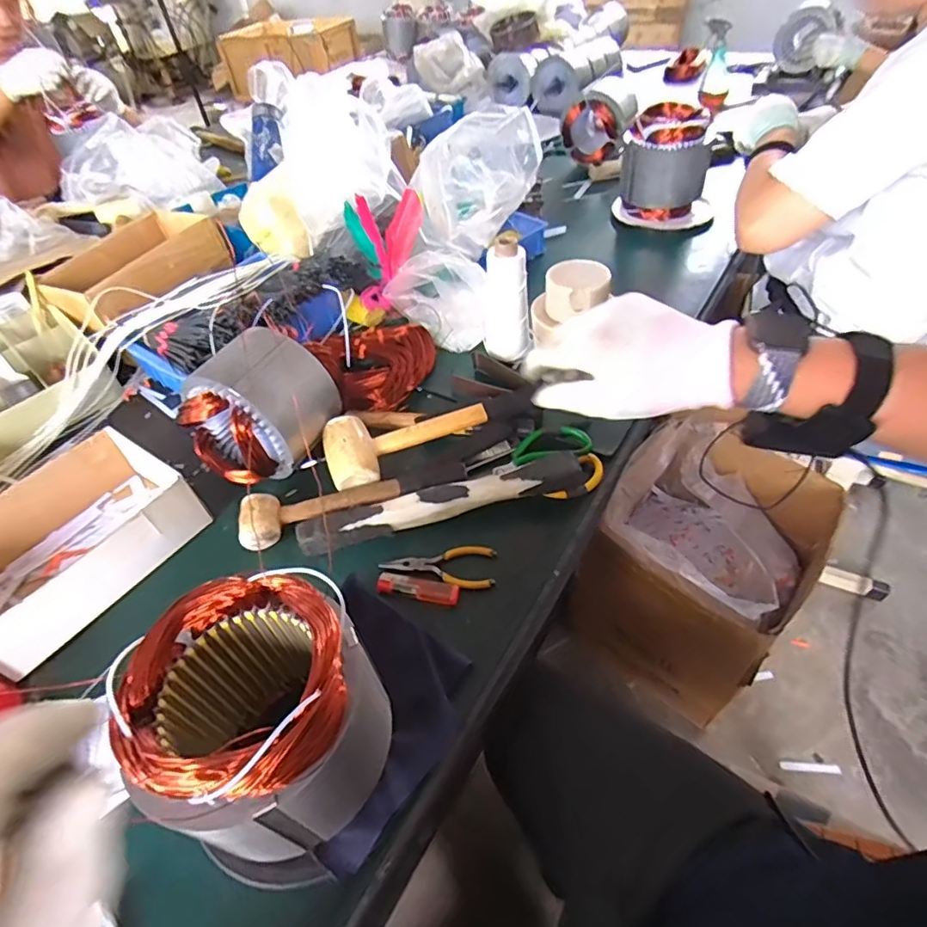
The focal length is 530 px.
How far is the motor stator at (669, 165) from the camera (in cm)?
102.1
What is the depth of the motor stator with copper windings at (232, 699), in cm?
38.9
